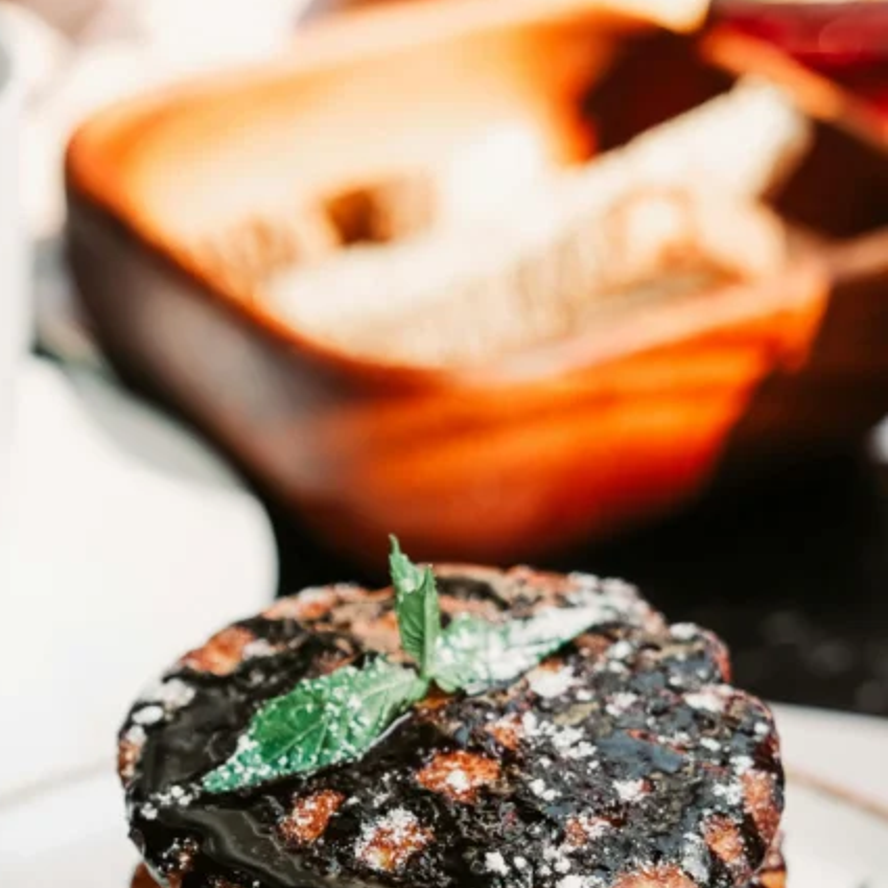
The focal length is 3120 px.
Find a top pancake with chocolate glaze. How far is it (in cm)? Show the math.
Pixel: (460, 792)
Opposite edges: (132, 805), (782, 780)
Size in the image = √((782 - 132)² + (805 - 780)²) = 650 px
True size ≈ 10.2 cm
Distance = focal length × true size / size in the image = 3120 × 10.2 / 650 = 49.0 cm
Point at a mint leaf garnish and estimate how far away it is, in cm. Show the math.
Pixel: (393, 682)
Opposite edges: (201, 786), (604, 602)
Size in the image = √((604 - 201)² + (786 - 602)²) = 443 px
True size ≈ 7.2 cm
Distance = focal length × true size / size in the image = 3120 × 7.2 / 443 = 50.7 cm
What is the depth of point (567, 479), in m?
0.675
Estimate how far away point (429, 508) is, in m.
0.672
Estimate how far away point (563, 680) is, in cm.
51.7
